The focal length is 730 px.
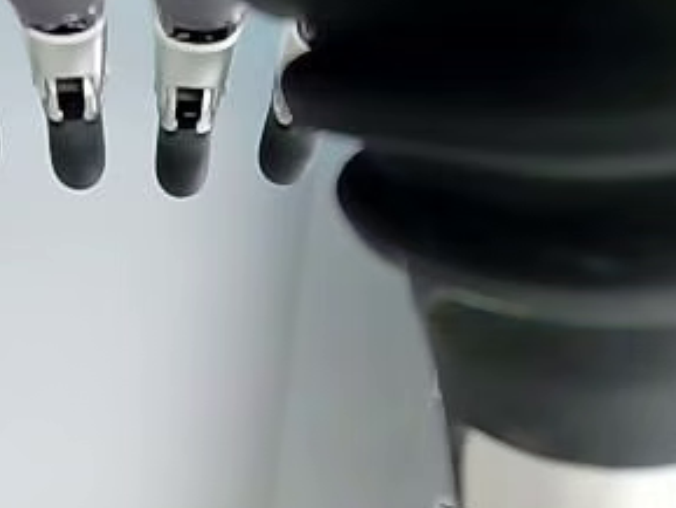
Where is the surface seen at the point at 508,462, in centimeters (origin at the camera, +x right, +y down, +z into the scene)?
(1.5, 1.9, 6.9)

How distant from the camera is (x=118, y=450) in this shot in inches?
67.74

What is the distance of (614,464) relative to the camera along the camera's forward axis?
2.57 inches

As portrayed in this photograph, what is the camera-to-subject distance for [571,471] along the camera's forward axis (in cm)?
6.6

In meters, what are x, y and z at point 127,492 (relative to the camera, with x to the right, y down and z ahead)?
(-0.518, 0.595, 1.714)

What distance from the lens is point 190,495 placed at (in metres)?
1.813

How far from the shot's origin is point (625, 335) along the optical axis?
0.197ft

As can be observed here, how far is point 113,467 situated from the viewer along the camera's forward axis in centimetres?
170.7

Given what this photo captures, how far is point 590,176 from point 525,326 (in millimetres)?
13

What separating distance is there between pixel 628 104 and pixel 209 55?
0.105 meters

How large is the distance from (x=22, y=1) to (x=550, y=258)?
0.294 feet

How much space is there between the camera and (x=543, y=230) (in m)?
0.059

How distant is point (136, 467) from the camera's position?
68.53 inches

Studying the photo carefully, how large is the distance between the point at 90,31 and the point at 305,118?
0.086m

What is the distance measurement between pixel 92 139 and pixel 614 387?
0.142 m

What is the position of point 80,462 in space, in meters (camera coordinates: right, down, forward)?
(-0.619, 0.507, 1.660)

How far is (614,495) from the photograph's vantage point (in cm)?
6.7
